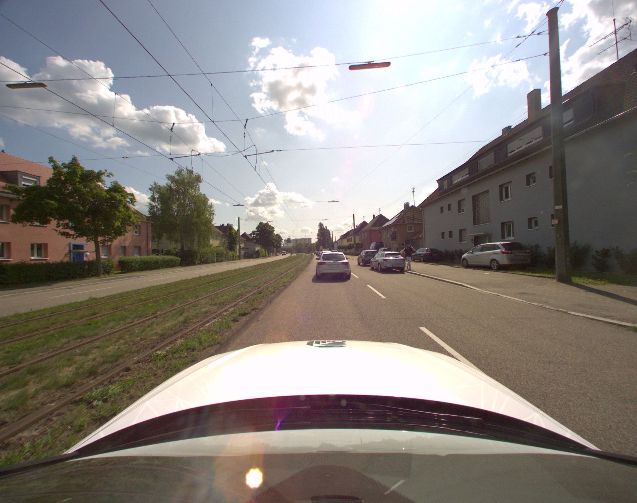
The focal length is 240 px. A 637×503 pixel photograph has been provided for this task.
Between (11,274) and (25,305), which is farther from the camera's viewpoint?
(11,274)

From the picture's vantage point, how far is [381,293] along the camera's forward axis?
8.37 meters

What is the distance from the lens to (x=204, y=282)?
12.5 m

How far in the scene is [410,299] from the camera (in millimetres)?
7232

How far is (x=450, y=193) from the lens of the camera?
2404cm

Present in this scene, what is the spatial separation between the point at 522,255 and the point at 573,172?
190 inches

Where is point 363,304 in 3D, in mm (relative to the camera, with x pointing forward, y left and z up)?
(6750, -1139, -1523)

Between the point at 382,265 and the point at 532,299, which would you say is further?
the point at 382,265

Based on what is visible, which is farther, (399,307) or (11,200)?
(11,200)

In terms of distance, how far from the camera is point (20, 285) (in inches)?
613

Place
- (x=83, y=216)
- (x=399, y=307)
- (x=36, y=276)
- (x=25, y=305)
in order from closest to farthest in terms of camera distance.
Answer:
(x=399, y=307) < (x=25, y=305) < (x=36, y=276) < (x=83, y=216)

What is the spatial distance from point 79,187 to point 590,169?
3163 centimetres

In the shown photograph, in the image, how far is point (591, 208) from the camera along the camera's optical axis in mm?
11732

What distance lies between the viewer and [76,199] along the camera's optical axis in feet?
63.4

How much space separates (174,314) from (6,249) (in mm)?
24505

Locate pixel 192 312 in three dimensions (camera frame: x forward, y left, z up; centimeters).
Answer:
(572, 313, -149)

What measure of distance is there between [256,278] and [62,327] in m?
8.38

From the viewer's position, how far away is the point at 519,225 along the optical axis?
1596 centimetres

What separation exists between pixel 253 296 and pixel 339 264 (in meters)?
5.24

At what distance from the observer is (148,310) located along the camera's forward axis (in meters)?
6.20

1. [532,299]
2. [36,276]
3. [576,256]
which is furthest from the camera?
[36,276]

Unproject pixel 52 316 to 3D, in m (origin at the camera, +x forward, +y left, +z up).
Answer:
(5.89, 6.69, -1.63)

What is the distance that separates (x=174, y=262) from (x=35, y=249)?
13.1 meters
